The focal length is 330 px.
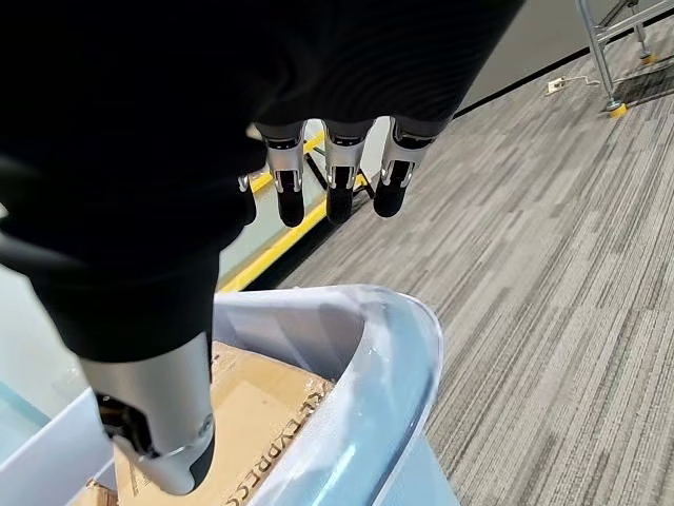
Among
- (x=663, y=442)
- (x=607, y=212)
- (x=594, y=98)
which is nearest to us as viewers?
(x=663, y=442)

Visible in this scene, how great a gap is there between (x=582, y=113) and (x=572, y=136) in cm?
21.0

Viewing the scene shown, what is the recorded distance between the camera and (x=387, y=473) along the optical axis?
10.9 centimetres

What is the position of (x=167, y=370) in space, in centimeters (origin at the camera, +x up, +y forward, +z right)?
(-1.9, 6.5, -3.0)

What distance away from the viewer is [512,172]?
1.230m

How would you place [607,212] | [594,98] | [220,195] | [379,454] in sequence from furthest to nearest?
[594,98] > [607,212] > [379,454] > [220,195]

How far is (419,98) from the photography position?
2.88 inches

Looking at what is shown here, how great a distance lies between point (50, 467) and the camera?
0.329 meters

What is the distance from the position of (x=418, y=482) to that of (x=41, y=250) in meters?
0.157

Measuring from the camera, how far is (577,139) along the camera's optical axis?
1149 mm

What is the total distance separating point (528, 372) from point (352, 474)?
63.4 cm

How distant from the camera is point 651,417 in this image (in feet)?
1.505

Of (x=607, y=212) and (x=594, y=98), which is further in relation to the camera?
(x=594, y=98)

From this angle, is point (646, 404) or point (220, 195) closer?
point (220, 195)

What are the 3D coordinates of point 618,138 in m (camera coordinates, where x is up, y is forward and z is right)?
(0.404, 1.008, 0.901)

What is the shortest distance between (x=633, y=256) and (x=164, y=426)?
0.910 metres

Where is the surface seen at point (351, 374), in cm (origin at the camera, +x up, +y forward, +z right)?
(-4.0, 12.7, 1.1)

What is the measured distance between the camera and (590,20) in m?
1.024

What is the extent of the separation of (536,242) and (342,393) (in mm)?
928

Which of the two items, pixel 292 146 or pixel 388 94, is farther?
pixel 292 146

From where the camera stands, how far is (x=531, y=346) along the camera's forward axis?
64.9cm

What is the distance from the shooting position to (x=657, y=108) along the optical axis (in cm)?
101.5

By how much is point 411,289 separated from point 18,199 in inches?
39.57
